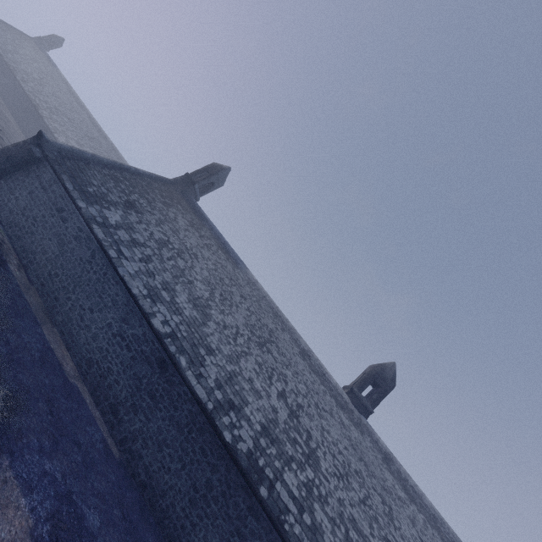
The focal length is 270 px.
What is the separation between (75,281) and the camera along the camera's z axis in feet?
35.6

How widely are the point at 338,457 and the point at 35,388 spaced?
12.0 metres

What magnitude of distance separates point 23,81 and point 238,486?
178 ft

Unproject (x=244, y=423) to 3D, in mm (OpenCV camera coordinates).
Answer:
(-997, 5679, 10125)

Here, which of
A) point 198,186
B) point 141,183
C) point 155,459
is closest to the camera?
point 155,459

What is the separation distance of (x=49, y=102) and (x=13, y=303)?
44.5 metres

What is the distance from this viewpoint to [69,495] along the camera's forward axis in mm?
5906

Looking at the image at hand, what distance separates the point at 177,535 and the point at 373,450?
10.9 metres

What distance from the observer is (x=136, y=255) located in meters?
12.4

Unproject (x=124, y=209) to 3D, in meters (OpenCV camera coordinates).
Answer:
(-7.60, -3.18, 14.02)

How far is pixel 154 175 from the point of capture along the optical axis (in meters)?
18.6

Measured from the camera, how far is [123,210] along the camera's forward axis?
45.7ft

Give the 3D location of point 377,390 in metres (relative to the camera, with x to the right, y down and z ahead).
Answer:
(6.64, 7.48, 16.92)

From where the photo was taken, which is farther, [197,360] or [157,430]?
[197,360]

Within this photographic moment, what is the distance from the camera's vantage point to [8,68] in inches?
1457

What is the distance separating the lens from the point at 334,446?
42.0ft

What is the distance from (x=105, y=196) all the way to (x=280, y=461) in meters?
14.4

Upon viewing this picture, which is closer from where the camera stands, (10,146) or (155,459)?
(155,459)

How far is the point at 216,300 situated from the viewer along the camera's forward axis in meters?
14.0

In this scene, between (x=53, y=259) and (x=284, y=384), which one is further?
(x=284, y=384)

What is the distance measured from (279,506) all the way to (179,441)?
3888 mm

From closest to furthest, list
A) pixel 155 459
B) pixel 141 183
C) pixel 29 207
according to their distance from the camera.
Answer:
pixel 155 459, pixel 29 207, pixel 141 183

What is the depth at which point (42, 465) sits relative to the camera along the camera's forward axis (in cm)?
577
